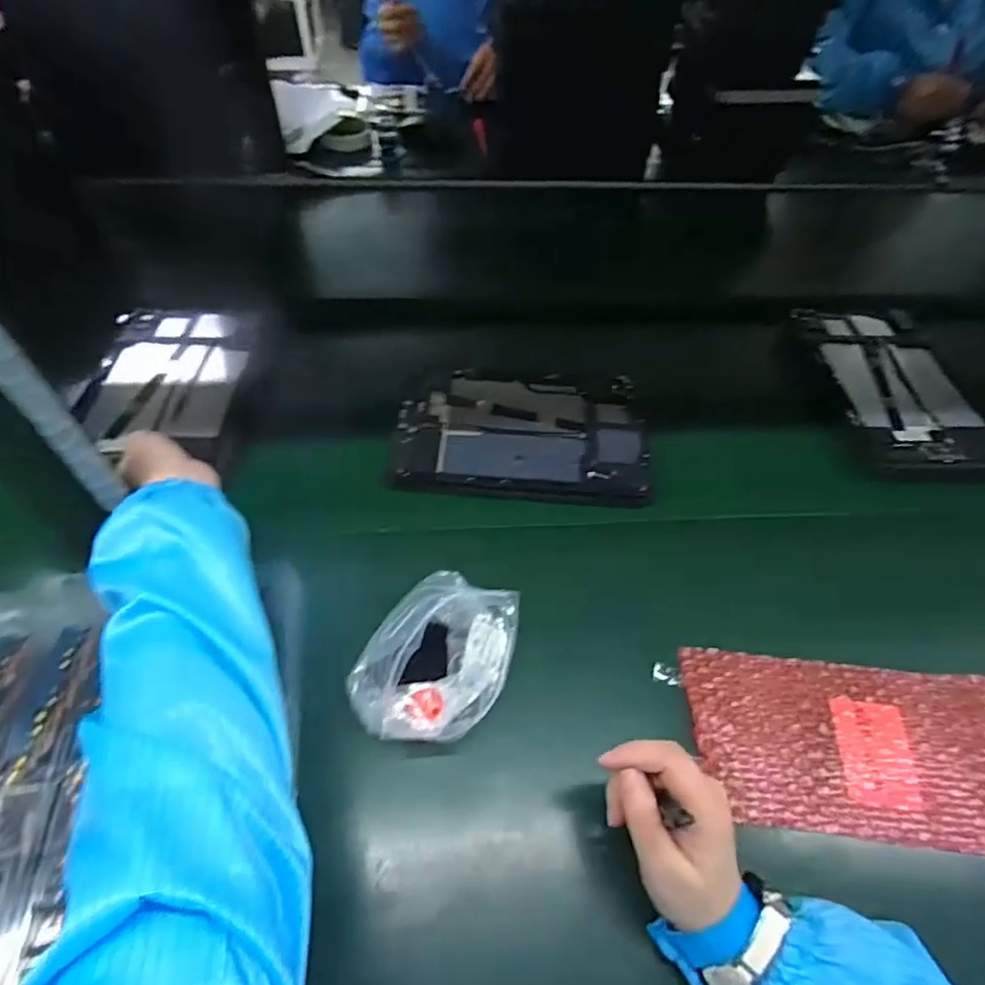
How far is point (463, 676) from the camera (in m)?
0.368
